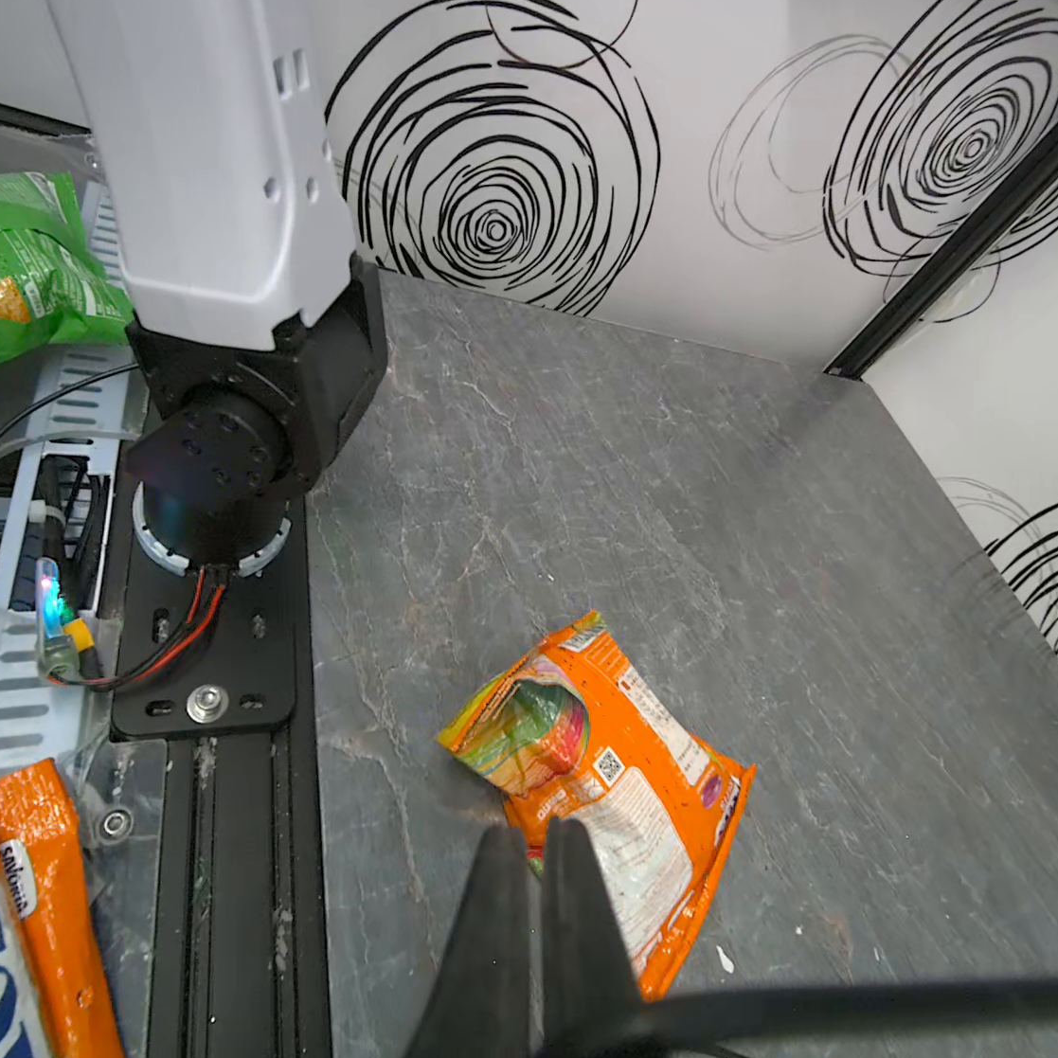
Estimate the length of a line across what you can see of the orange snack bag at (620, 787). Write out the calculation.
True size ≈ 14.1 cm
Endpoints: (517, 662), (713, 898)
Size in the image = √((713 − 517)² + (898 − 662)²) = 307 px
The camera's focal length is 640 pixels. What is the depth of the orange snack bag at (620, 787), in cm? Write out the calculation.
Distance from the camera = focal length × true size ÷ size in the image = 640 × 14.1 ÷ 307 = 29.4 cm
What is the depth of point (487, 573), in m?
0.39
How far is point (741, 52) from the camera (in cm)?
53.1
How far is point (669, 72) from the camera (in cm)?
52.8
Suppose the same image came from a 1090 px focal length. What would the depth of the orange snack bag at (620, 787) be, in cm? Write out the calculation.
Distance from the camera = focal length × true size ÷ size in the image = 1090 × 14.1 ÷ 307 = 50.1 cm
